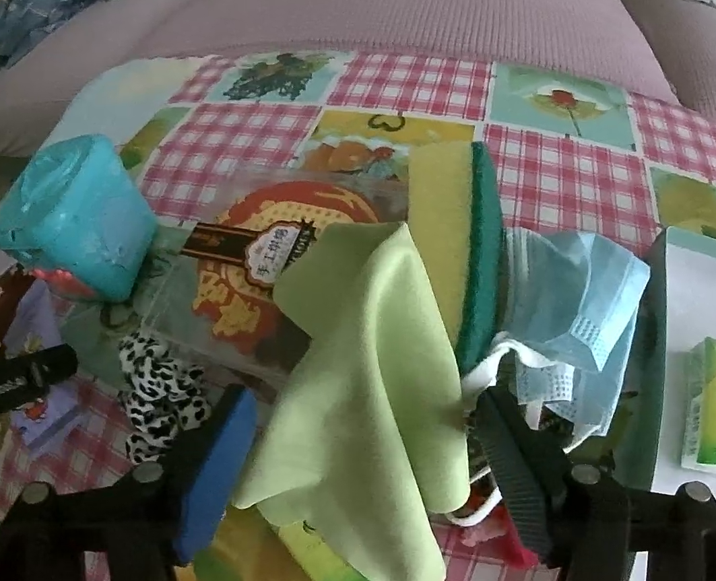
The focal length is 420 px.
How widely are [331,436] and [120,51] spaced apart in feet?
2.402

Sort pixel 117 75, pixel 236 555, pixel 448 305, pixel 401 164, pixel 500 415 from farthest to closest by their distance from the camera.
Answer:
pixel 117 75, pixel 401 164, pixel 236 555, pixel 448 305, pixel 500 415

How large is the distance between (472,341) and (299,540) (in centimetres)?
10.1

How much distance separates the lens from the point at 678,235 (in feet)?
0.572

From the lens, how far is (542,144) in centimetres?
25.2

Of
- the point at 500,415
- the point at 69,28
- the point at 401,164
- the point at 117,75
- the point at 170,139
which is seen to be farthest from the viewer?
the point at 69,28

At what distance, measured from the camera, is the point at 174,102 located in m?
0.339

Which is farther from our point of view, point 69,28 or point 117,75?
point 69,28

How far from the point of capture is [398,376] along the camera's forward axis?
114 millimetres

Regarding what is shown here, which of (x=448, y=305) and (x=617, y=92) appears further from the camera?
(x=617, y=92)

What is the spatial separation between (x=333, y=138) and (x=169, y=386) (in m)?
0.199

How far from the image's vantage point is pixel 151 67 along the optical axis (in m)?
0.395

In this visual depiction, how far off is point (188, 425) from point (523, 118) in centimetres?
28.5

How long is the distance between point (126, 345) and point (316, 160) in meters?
0.171

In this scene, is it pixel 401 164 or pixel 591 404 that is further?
pixel 401 164

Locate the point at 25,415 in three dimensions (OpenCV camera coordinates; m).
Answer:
(-0.187, 0.071, 0.170)

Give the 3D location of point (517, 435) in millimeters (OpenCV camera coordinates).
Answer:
(36, 33, 85)

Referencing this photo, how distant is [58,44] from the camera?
0.620m

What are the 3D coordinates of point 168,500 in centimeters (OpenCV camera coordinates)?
(-3.7, 4.1, 6.7)

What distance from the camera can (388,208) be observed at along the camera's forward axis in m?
0.168

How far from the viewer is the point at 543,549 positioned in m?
0.061

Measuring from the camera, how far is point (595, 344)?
0.135 metres

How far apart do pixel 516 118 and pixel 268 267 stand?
217 millimetres
